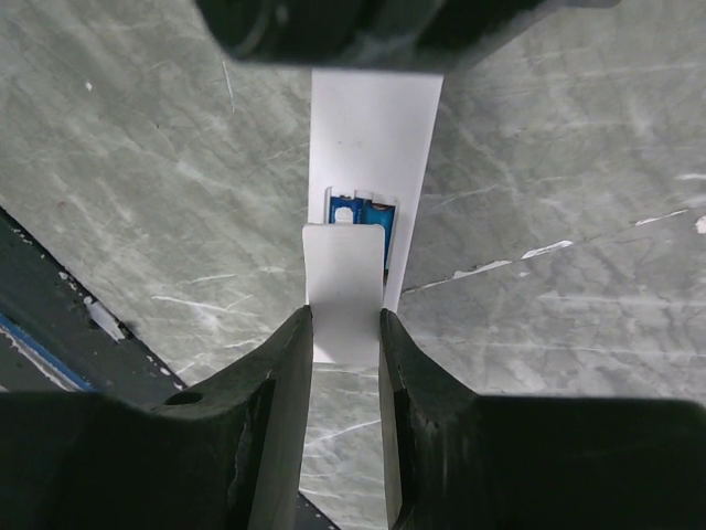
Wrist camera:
For this image, determine the depth of the spot at pixel (193,113).
Answer: ~150 mm
Distance of the spot at pixel (539,101) from the lens?
Answer: ~132 mm
Say the depth of the spot at pixel (641,362).
Answer: ~190 mm
What's the camera's distance to the spot at pixel (444,382)?
Answer: ~83 mm
what depth is the spot at pixel (475,460) at
Answer: ~34 mm
The spot at pixel (94,48) nearer to the lens than the spot at pixel (463,310)? Reply YES or NO.
Answer: YES
